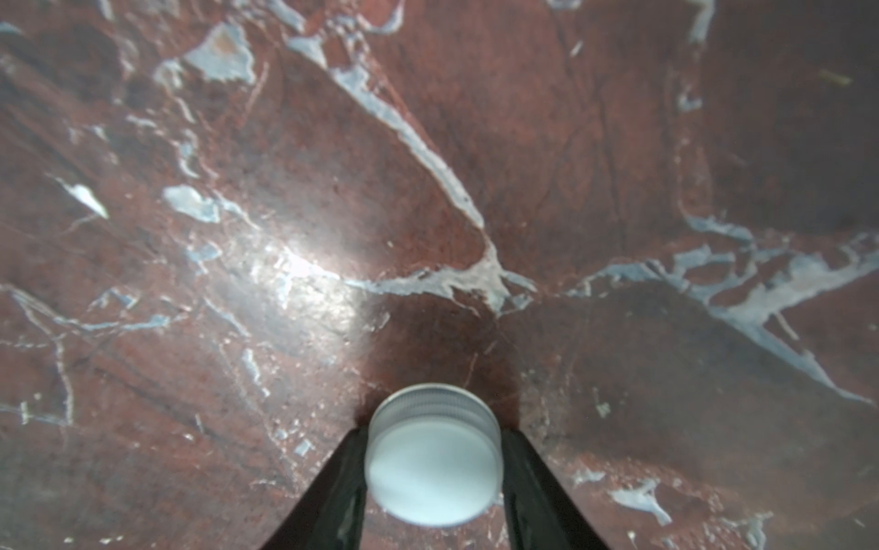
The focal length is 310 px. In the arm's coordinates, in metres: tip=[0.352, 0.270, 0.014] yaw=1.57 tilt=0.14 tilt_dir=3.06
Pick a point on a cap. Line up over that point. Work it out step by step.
Cap: at (434, 470)
Spot straight below the gripper: (433, 446)
Gap right in the image ≈ 0.000 m
Gap up in the image ≈ 0.004 m
Image right, in the arm's axes = (cos(yaw), sin(yaw)) = (cos(1.57), sin(1.57)) = (0.001, 1.000)
Image up, in the arm's axes = (-sin(yaw), cos(yaw)) = (-1.000, 0.001)
Move = gap right * image right + gap up * image up = 0.000 * (0.001, 1.000) + 0.004 * (-1.000, 0.001) = (-0.004, 0.000) m
Target = tip + move = (0.352, 0.270) + (-0.004, 0.000) = (0.348, 0.270) m
Distance to move = sqrt((-0.004)^2 + 0.000^2) = 0.004 m
Lined up to begin with (within 0.02 m)? 0.004 < 0.02, so yes
